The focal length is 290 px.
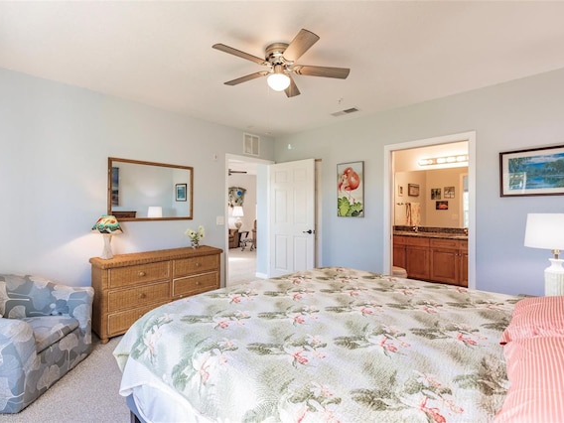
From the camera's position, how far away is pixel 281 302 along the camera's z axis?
1.74m

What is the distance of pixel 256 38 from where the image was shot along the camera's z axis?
6.94 ft

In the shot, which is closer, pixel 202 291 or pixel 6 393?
pixel 6 393

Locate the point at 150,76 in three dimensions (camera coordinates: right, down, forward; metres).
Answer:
(-1.24, -1.27, 2.76)

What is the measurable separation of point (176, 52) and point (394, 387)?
2576 mm

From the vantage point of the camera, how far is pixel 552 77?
2.67 meters

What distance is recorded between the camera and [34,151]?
9.04 ft

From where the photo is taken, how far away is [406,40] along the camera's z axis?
7.05 feet

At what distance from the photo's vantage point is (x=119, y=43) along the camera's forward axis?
7.18 feet

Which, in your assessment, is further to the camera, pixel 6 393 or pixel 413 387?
pixel 6 393

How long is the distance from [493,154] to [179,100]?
135 inches

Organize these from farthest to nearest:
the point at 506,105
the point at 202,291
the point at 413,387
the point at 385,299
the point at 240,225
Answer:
the point at 240,225, the point at 202,291, the point at 506,105, the point at 385,299, the point at 413,387

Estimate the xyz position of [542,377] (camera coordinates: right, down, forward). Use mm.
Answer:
(684, 437, 773)

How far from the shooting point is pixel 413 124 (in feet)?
11.6

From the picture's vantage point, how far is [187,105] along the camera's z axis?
3527mm

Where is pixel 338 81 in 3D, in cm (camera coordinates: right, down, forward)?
(55, -127, 287)

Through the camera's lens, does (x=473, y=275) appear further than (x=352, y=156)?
No

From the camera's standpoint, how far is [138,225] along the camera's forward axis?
3.48 meters

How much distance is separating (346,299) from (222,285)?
280 cm

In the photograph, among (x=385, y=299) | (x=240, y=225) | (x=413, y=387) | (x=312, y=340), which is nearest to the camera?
(x=413, y=387)

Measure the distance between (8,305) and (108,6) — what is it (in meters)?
2.38

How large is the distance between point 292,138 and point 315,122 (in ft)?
2.29

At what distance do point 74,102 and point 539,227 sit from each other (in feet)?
14.1
